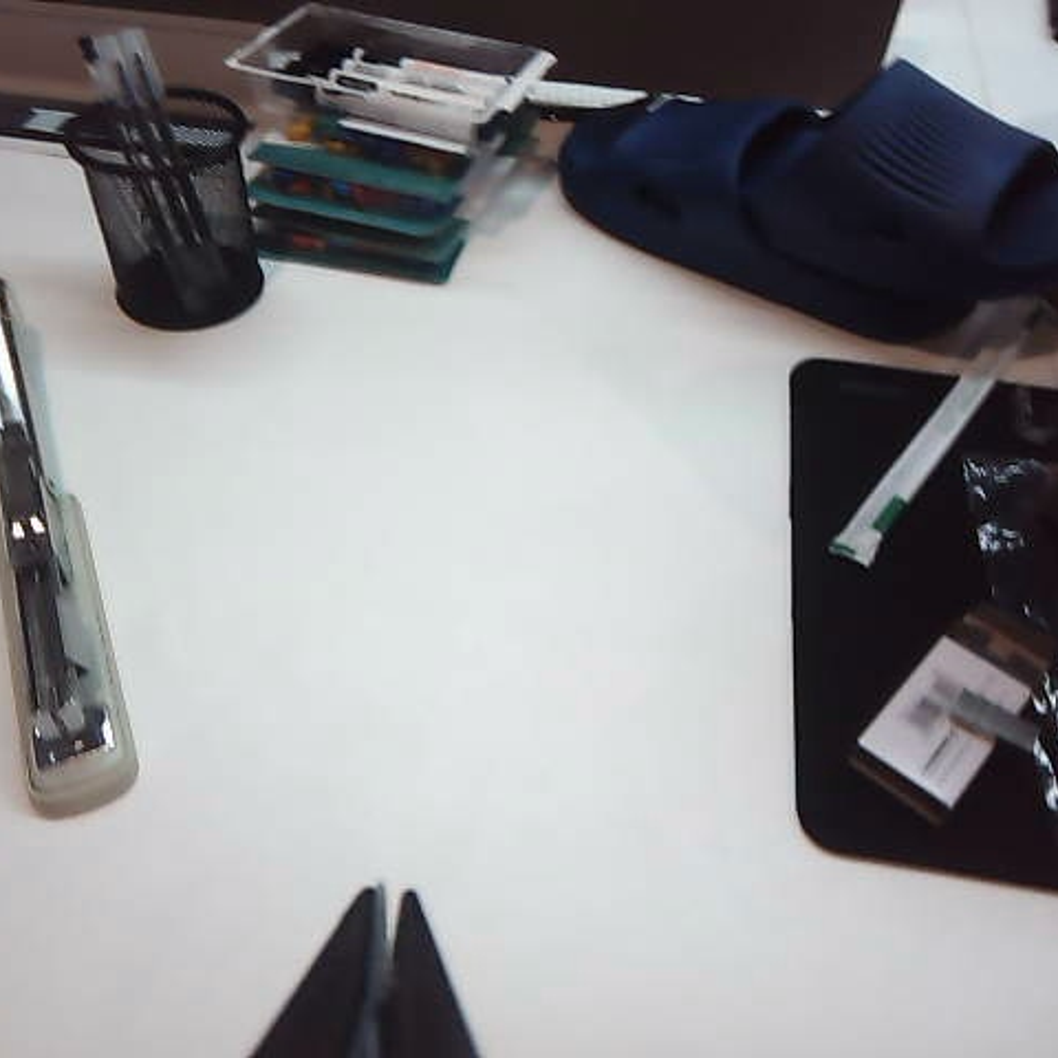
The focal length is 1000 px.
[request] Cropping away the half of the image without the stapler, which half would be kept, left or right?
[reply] left
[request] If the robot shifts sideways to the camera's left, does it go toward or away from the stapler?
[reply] toward
